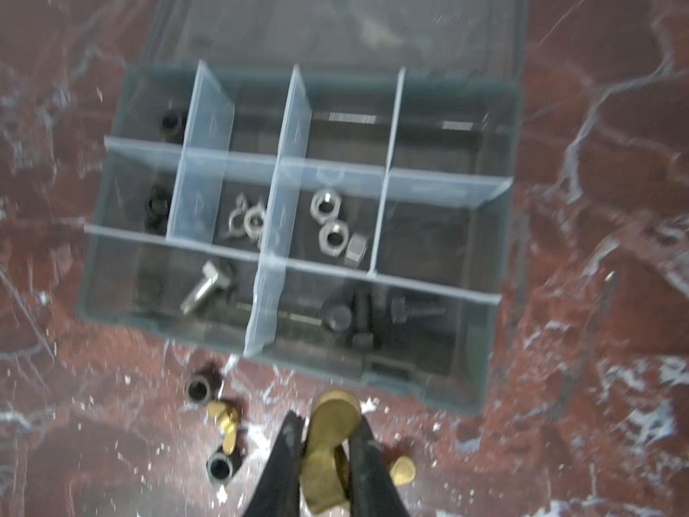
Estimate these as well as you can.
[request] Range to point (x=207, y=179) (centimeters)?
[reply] 23 cm
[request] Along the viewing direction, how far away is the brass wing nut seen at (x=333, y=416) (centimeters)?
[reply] 9 cm
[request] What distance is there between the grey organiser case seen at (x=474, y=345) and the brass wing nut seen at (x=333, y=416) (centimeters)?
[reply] 14 cm
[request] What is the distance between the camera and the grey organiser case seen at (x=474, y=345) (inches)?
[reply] 8 in
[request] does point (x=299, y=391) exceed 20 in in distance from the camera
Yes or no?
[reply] no
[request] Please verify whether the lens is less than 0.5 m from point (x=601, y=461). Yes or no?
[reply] yes
